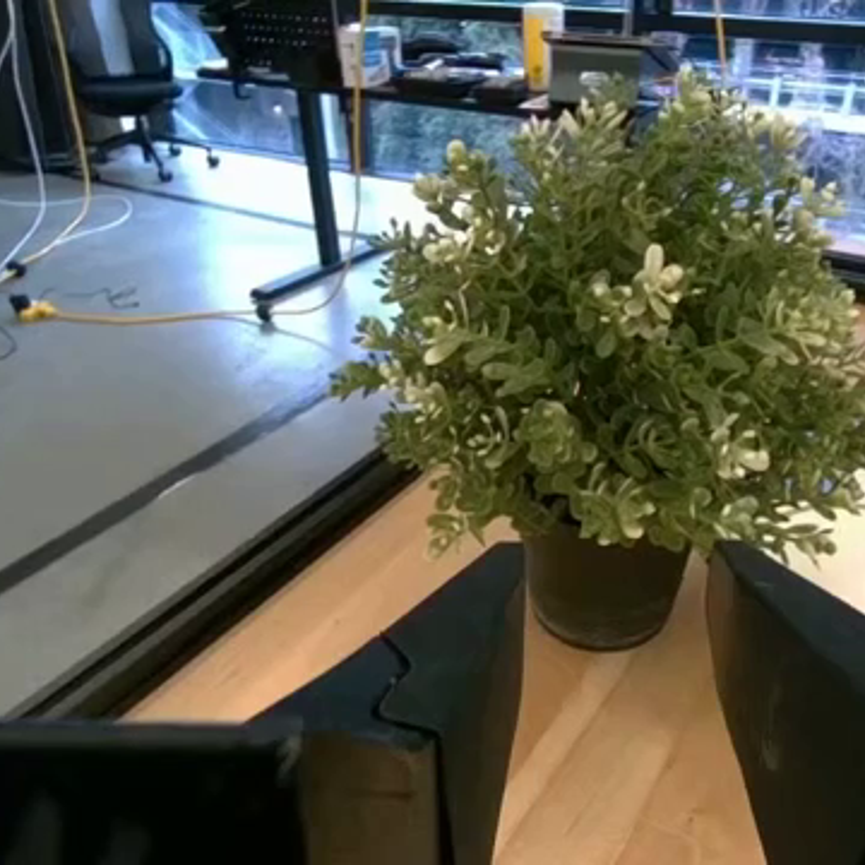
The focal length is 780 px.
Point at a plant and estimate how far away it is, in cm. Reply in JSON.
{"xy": [630, 337], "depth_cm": 23.0}
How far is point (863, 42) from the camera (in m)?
2.777
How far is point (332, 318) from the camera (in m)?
2.621
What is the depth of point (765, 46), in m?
2.892
